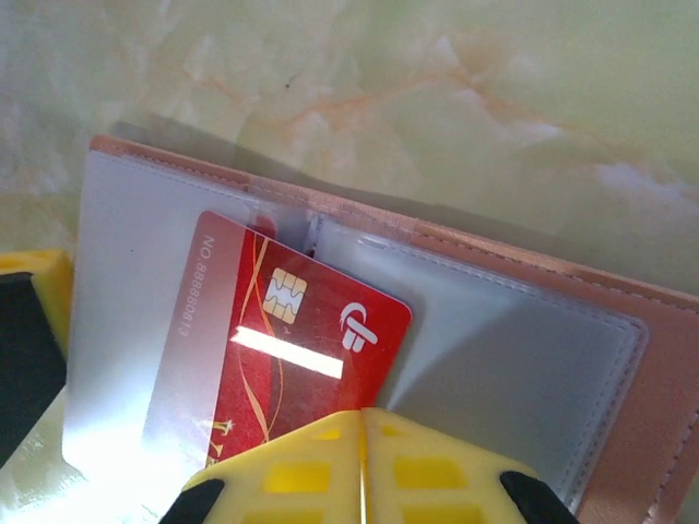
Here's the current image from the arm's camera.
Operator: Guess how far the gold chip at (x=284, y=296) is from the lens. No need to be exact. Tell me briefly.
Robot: About 0.09 m from the camera.
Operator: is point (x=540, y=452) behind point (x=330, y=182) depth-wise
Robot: no
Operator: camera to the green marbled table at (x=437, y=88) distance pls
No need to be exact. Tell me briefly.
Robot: It's roughly 0.09 m from the lens.
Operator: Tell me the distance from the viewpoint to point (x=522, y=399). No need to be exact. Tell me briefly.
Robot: 0.08 m, roughly.
